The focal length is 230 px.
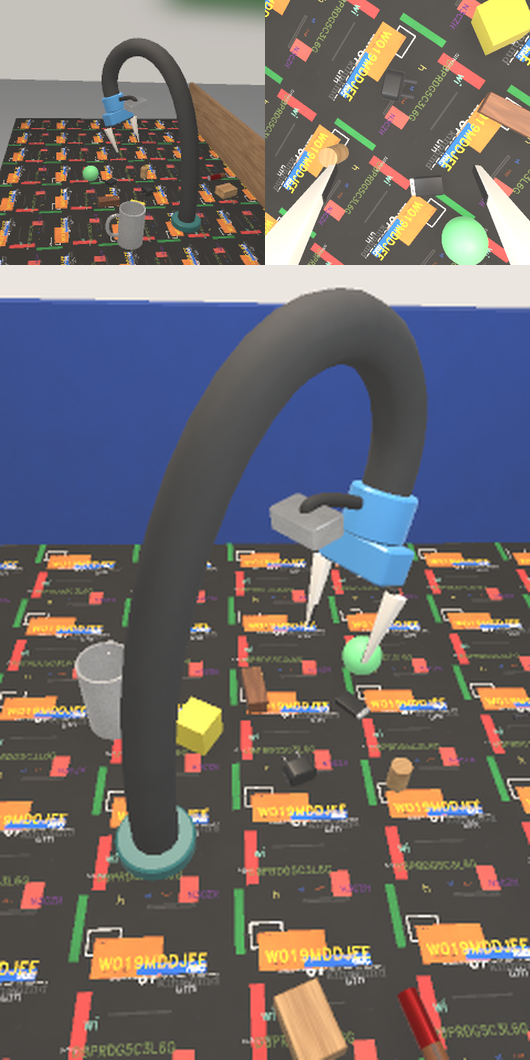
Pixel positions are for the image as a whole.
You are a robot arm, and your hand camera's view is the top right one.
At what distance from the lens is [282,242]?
0.332 feet

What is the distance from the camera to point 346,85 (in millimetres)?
330

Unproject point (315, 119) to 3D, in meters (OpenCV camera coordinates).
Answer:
(-0.119, -0.019, 0.343)

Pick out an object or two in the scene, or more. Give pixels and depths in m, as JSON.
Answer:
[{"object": "ball", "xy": [464, 241], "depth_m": 0.267}, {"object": "block", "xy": [509, 115], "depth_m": 0.274}, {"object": "plug", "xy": [394, 85], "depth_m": 0.293}, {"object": "cylinder", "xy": [333, 154], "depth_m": 0.302}]

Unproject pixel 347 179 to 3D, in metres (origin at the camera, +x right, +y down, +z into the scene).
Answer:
(-0.072, 0.068, 0.343)

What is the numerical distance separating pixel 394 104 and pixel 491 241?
0.747 ft

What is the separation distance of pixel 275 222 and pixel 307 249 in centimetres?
6.4

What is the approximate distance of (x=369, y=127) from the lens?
0.330m

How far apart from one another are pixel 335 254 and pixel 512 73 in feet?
1.174

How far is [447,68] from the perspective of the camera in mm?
304

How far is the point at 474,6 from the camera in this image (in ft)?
0.954

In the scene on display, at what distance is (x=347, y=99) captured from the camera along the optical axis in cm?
33.2

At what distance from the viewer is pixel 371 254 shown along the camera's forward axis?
0.348 metres

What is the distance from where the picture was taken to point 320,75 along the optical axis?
13.20 inches
